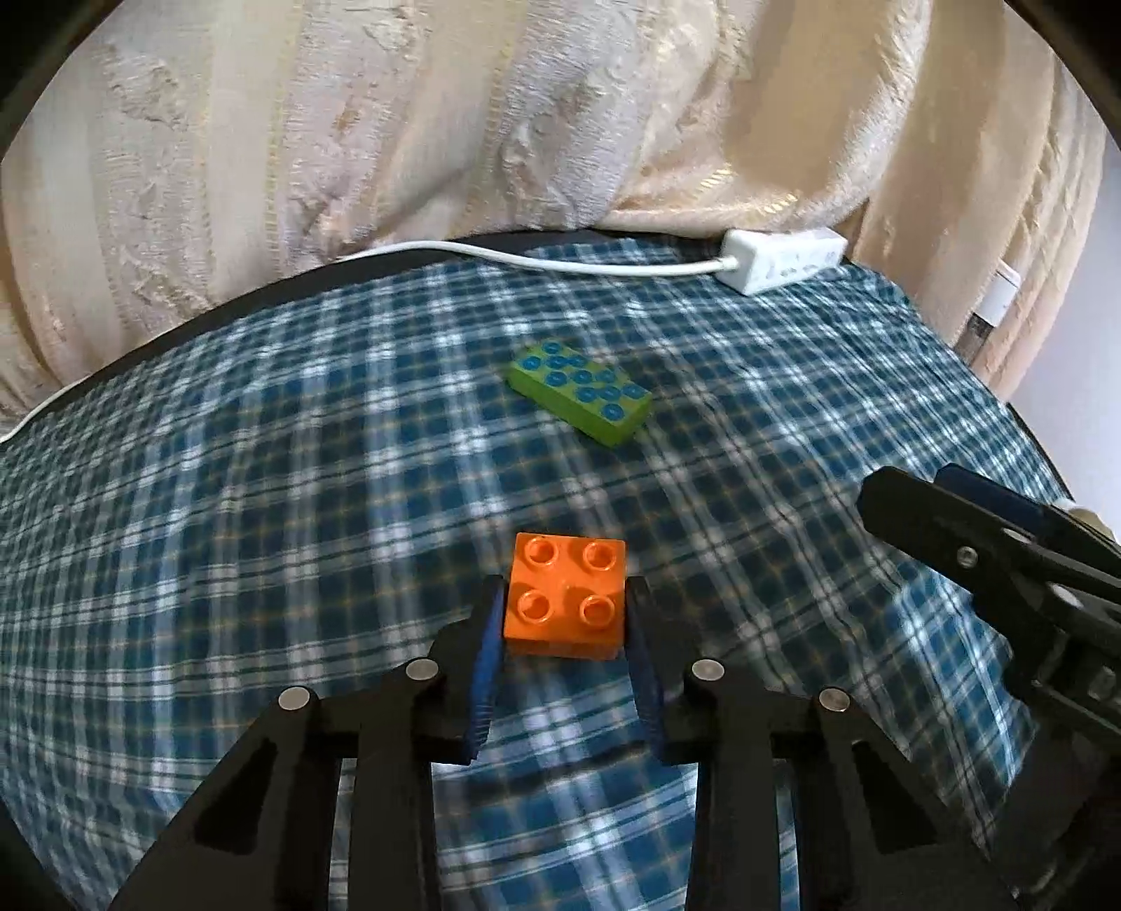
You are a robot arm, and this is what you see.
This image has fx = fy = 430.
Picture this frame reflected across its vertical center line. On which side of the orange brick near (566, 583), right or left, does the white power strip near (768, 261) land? left
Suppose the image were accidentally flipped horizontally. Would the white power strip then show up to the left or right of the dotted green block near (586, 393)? left
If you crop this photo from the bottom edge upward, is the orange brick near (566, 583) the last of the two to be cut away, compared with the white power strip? no
